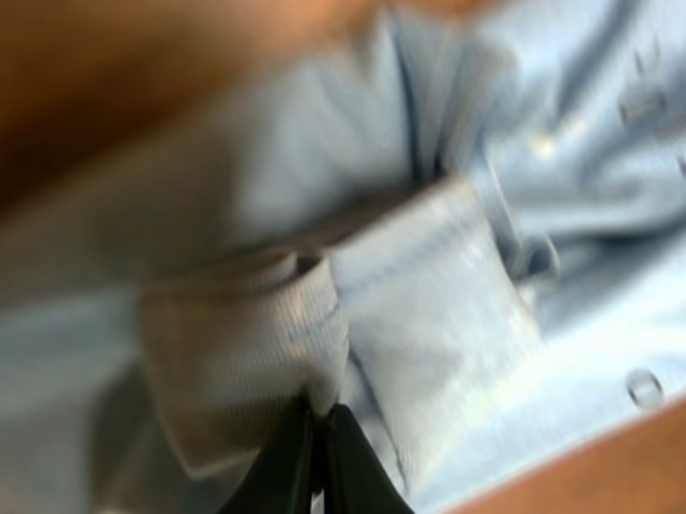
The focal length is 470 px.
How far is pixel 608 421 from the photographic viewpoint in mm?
199

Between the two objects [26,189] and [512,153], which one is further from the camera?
[512,153]

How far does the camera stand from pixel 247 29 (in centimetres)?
11.3

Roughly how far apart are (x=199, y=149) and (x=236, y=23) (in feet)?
0.105

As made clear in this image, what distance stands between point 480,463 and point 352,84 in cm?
15.8

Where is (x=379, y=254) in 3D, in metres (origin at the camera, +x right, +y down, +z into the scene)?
(0.010, -0.001, 0.132)

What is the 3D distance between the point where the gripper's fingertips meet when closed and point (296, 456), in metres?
0.026

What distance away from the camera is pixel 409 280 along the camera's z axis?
13.7 cm

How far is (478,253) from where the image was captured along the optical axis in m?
0.143

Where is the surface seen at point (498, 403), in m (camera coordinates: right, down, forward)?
(0.059, 0.056, 0.179)

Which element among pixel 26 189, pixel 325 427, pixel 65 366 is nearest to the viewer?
pixel 325 427

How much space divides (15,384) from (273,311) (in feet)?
0.273

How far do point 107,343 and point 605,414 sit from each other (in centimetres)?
19.5

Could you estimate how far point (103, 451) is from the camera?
145 millimetres

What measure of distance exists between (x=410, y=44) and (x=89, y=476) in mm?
166

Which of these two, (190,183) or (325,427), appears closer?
(325,427)

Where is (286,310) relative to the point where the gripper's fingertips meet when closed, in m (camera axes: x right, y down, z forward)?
(-0.008, -0.021, 0.017)

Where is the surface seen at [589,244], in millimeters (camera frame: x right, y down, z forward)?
(78, -4, 149)

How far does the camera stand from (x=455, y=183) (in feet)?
0.438

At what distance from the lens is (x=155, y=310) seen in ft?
0.417

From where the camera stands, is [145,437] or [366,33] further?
[145,437]

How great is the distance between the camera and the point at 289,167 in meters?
0.127

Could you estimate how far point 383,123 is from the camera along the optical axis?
13.0 centimetres

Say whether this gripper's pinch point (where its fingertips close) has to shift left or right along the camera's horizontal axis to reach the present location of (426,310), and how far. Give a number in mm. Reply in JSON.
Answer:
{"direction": "right", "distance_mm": 30}

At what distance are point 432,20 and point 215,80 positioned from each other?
5.9cm

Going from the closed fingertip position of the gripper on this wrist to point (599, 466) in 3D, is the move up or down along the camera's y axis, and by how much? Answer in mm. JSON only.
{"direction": "down", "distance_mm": 66}

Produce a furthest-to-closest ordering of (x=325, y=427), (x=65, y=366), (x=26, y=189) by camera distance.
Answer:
(x=65, y=366) > (x=26, y=189) > (x=325, y=427)
